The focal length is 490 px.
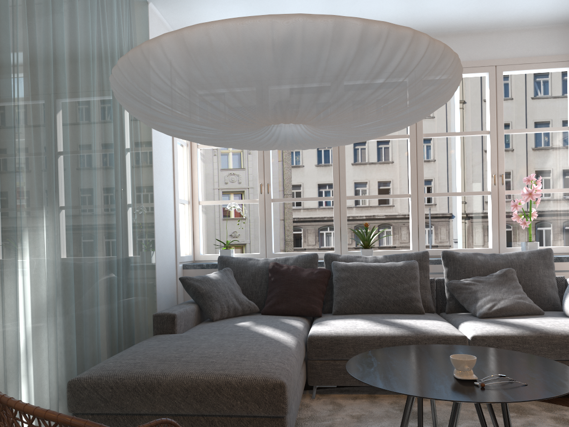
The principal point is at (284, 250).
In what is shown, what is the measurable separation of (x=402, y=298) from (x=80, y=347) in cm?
215

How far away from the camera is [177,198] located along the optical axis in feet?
13.7

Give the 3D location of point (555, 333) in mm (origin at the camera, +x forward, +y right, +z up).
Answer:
(2857, 1578, -481)

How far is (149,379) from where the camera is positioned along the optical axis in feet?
6.91

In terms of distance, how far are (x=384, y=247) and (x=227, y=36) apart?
57402 millimetres

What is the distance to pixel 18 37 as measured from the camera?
215cm

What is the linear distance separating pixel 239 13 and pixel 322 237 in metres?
56.9

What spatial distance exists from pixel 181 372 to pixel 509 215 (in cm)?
5296

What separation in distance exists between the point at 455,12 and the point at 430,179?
2128 inches

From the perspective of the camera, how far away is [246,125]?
6.46 ft

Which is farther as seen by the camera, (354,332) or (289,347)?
(354,332)

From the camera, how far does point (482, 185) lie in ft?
167

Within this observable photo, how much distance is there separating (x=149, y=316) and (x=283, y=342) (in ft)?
4.24

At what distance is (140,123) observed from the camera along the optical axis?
3.46 metres

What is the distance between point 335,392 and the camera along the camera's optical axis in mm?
3142

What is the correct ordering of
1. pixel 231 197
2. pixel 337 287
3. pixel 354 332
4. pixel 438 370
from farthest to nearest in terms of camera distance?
pixel 231 197 > pixel 337 287 > pixel 354 332 > pixel 438 370

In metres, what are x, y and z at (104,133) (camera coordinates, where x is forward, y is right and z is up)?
(2.93, -1.07, 0.70)

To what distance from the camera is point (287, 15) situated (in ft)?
4.75

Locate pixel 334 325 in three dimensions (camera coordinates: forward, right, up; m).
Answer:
(3.18, 0.33, -0.49)

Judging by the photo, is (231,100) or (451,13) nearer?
(231,100)

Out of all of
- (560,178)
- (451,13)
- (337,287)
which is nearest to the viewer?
(337,287)

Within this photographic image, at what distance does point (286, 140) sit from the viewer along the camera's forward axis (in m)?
2.34

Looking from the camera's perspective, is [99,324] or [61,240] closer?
[61,240]
